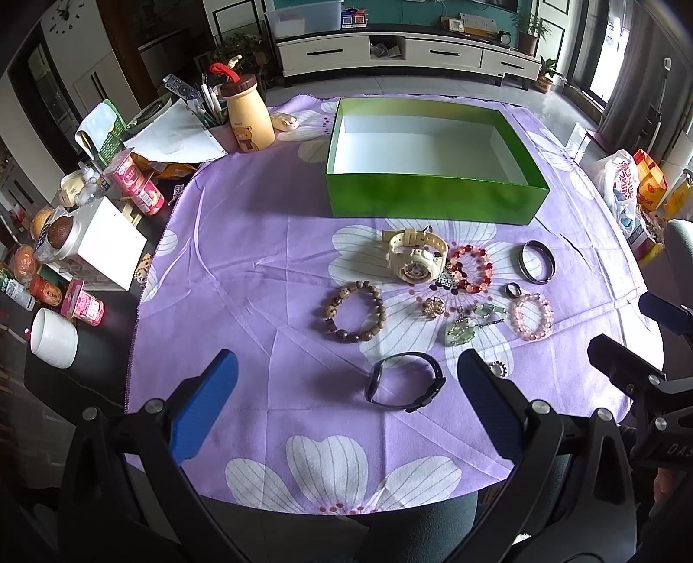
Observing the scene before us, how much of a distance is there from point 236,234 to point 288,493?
1.041 feet

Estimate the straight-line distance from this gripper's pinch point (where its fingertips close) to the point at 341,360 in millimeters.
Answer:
129

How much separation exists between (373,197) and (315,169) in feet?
0.449

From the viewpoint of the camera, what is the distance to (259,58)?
1.331 m

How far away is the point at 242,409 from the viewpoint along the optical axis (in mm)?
230

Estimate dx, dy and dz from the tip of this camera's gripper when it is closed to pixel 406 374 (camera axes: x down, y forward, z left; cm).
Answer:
(6.1, 10.8, -5.8)

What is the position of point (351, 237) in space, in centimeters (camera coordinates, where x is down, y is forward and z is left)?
(-4.4, 31.8, -0.6)

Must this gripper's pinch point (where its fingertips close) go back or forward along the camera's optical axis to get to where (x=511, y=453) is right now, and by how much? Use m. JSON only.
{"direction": "back", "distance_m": 0.074}

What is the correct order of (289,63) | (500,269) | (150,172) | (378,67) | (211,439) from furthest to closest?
(378,67) → (289,63) → (150,172) → (500,269) → (211,439)

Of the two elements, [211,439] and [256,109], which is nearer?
[211,439]

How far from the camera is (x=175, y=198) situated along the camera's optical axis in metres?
0.398

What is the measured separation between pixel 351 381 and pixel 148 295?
0.982 feet

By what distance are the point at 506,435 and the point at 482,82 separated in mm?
2358

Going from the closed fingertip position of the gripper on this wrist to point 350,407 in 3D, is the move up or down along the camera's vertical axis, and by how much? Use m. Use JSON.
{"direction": "down", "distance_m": 0.089}

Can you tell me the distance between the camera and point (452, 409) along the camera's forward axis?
0.217 m

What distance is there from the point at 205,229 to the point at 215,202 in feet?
0.183

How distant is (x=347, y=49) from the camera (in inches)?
50.81

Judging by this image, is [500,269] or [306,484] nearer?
[306,484]

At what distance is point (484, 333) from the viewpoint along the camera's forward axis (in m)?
0.250

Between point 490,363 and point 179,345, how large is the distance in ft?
1.145

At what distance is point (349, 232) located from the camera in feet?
1.056

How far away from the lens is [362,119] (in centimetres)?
39.8

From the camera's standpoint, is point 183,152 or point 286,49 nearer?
point 183,152

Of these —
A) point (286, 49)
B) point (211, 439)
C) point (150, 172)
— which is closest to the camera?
point (211, 439)

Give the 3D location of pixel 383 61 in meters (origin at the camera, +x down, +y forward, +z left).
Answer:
(-1.464, 1.388, -0.252)

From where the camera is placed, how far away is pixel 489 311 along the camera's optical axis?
26.0 cm

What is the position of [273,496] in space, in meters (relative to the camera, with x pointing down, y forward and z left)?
(0.214, 0.184, 0.070)
